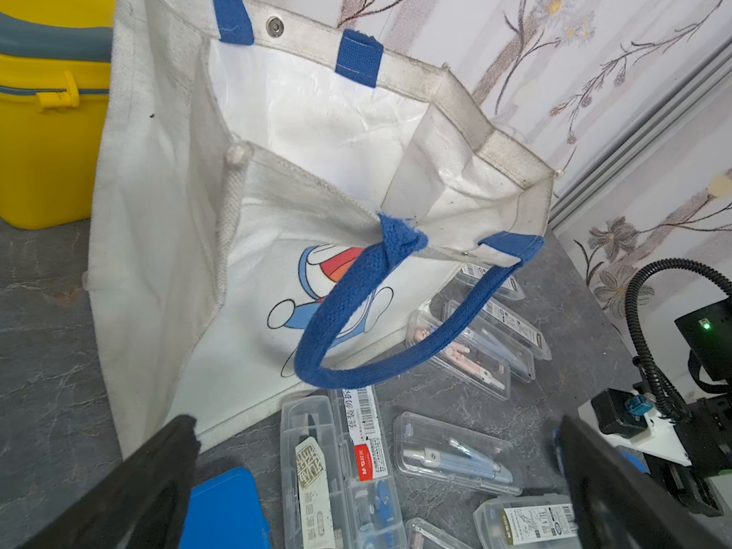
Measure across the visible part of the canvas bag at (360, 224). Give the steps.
Real span ≈ 29.3 cm
Edges: (94, 198), (541, 242)
Span in the image = √((541 - 94)² + (242 - 198)²) = 449 px
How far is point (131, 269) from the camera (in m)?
0.249
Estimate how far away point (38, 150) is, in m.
0.230
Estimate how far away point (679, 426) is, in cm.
31.5
